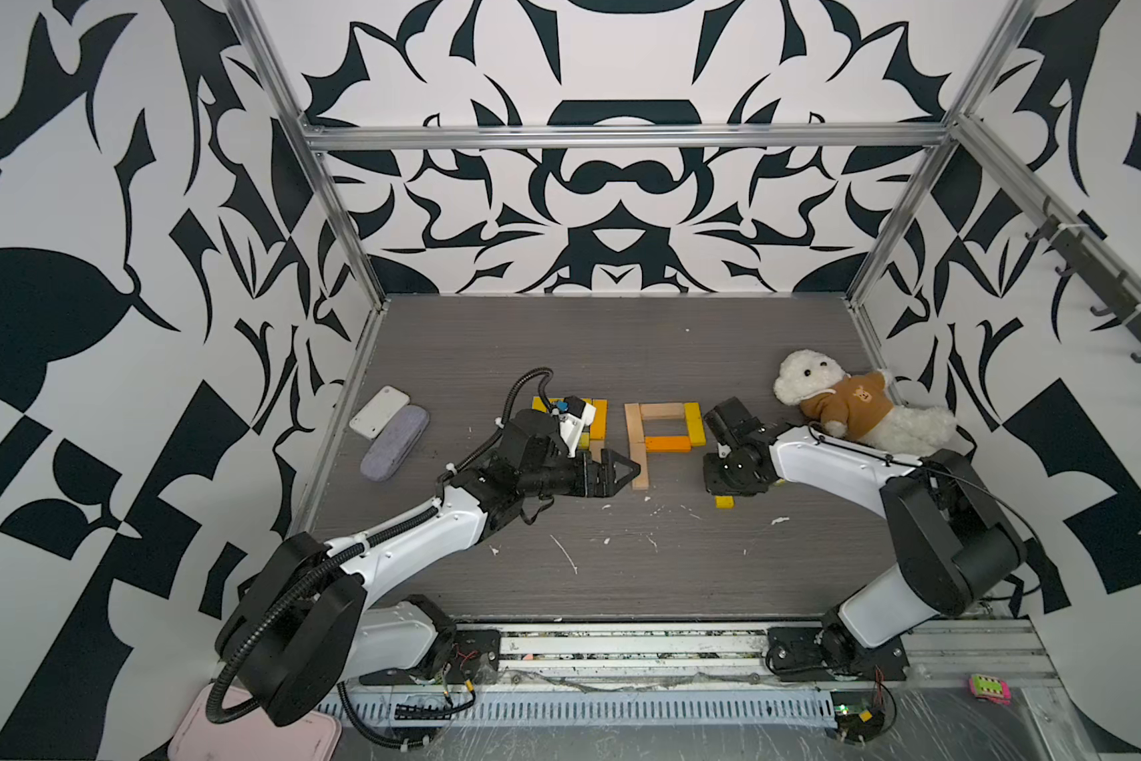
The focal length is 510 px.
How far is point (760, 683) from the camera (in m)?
0.732
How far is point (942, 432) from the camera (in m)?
0.931
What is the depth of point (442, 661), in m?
0.677
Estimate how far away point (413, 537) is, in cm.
51.2
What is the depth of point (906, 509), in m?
0.463
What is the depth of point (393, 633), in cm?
56.2
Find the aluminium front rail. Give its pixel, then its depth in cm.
(1018, 650), 78.1 cm
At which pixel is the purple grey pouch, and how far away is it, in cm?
(386, 453), 93.4 cm
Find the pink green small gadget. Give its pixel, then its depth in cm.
(990, 687), 70.8 cm
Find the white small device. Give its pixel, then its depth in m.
(373, 419), 0.986 m
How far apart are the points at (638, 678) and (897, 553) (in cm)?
44.6
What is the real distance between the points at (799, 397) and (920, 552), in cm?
54.5
